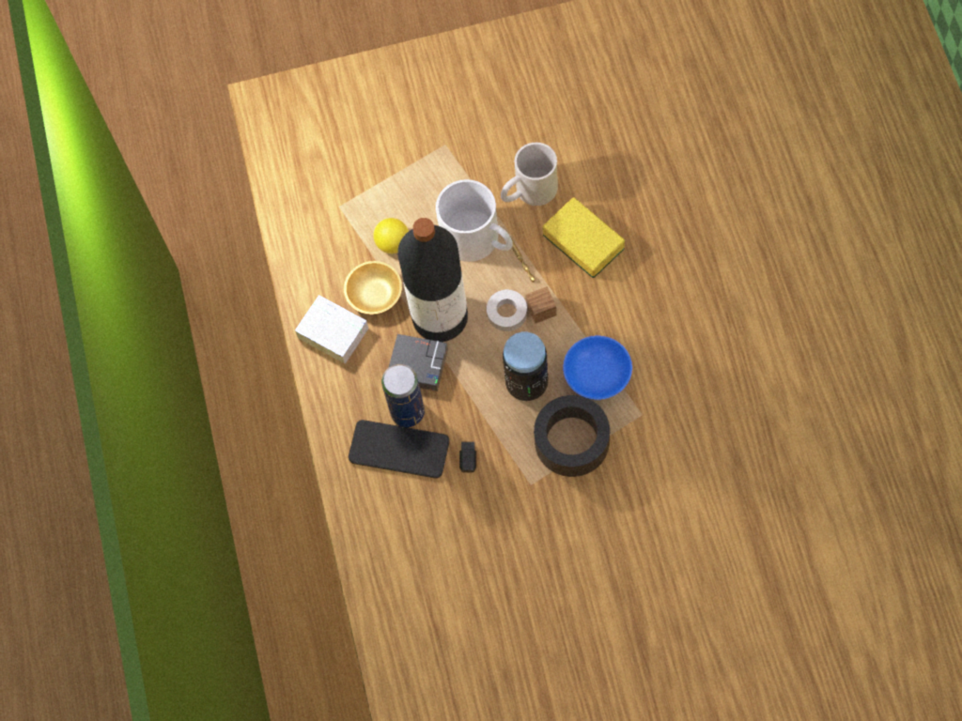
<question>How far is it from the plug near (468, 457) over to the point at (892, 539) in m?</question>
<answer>0.64 metres.</answer>
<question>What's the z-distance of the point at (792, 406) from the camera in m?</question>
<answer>2.67 metres.</answer>
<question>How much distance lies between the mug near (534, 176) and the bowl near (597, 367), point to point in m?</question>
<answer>0.35 metres.</answer>
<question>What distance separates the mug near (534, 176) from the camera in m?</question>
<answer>2.84 metres.</answer>
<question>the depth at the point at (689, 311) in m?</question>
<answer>2.74 metres.</answer>
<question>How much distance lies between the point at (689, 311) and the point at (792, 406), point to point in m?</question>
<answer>0.22 metres.</answer>
